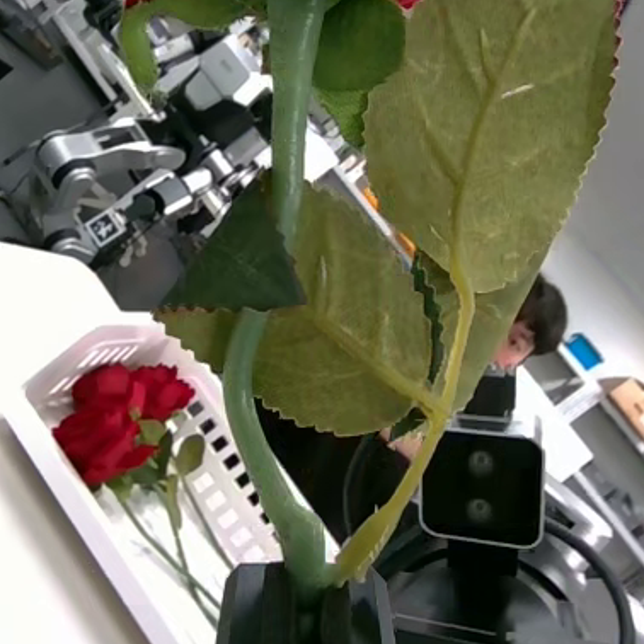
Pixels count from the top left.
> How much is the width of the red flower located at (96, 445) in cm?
6.0
